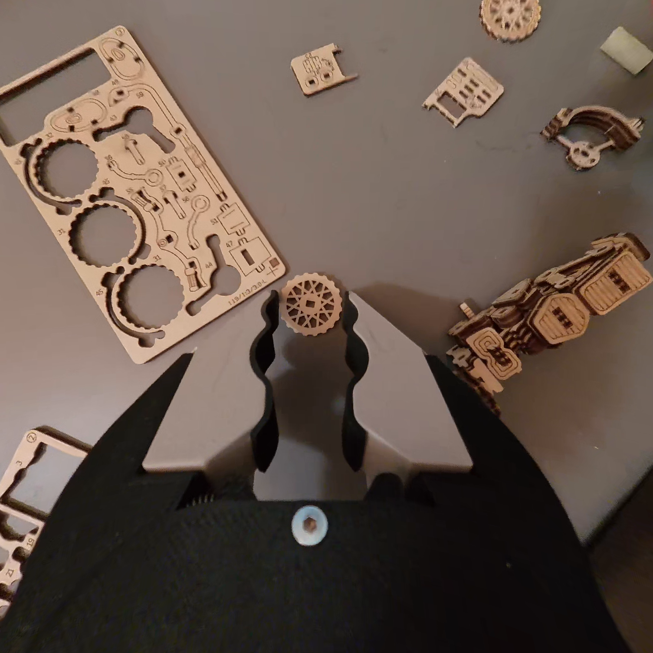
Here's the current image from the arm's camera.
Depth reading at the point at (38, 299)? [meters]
0.149 meters
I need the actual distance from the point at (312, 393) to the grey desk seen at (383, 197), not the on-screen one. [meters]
0.112 meters
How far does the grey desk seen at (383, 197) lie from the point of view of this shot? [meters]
0.163 meters
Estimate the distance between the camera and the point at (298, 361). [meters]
0.156 meters
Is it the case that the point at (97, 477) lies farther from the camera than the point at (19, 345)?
nope
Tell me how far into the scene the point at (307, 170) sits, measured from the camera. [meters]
0.162 meters
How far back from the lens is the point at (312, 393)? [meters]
0.155 meters
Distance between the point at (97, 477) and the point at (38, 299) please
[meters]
0.144 meters
